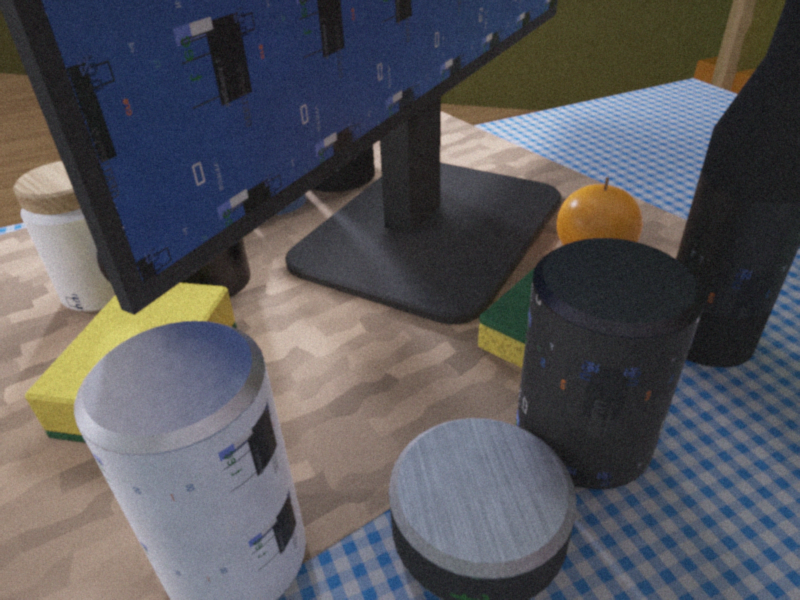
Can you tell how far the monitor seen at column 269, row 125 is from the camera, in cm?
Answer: It's about 29.8 centimetres away.
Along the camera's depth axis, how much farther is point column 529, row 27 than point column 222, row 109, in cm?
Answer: I'd say 31.7 centimetres.
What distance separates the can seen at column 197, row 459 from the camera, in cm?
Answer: Roughly 20.0 centimetres from the viewpoint.
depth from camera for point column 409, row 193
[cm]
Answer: The camera is 47.7 centimetres from point column 409, row 193.
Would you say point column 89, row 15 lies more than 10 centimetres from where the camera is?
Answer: yes
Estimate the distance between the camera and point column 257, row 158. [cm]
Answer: 29.7 centimetres from the camera.
